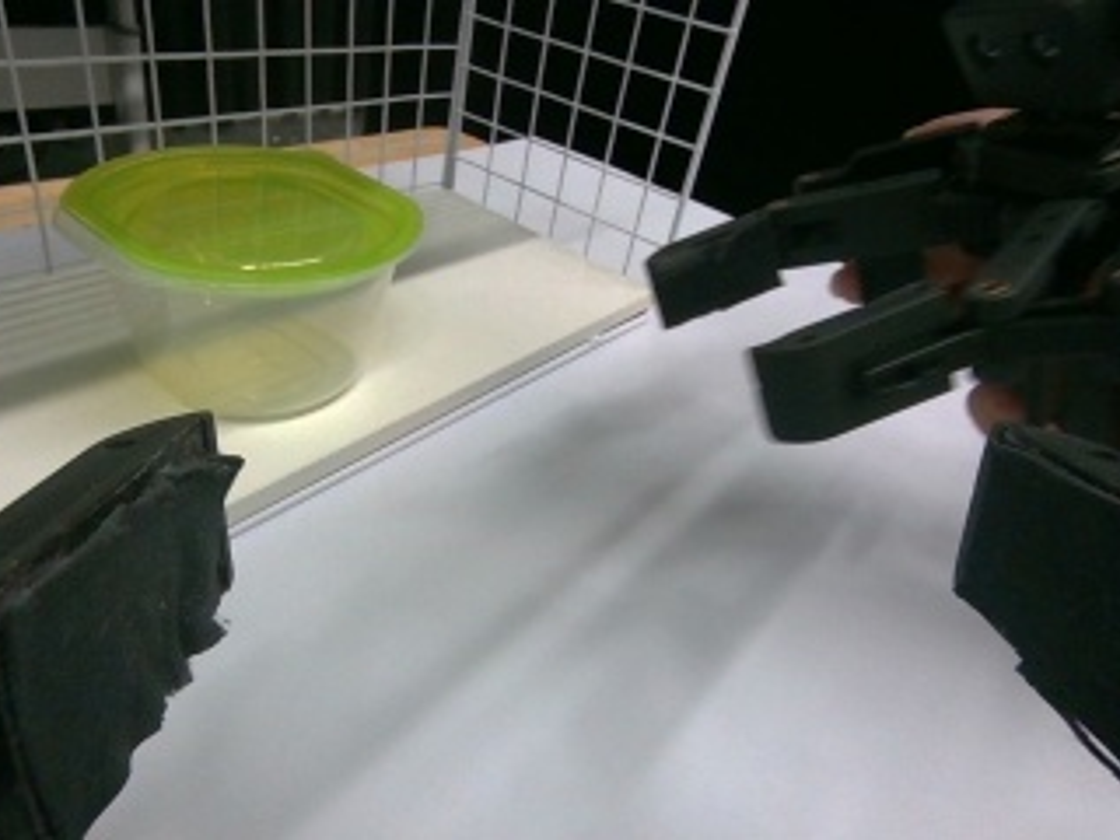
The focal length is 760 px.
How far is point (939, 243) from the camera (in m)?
0.212
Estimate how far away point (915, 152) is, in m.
0.223
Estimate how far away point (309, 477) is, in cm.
24.7
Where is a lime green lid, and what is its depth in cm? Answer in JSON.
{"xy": [246, 218], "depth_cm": 26.1}
